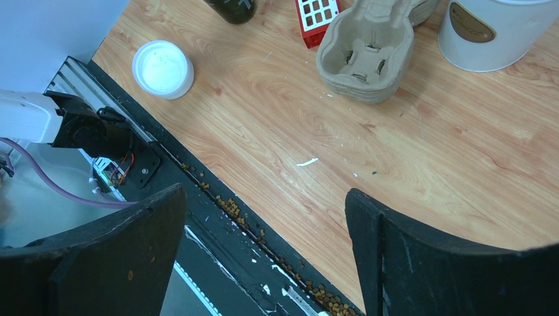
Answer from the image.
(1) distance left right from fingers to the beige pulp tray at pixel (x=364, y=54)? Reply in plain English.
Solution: Roughly 0.122 m right for the beige pulp tray at pixel (x=364, y=54).
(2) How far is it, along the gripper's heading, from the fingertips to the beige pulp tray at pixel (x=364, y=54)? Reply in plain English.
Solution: Estimated 0.266 m.
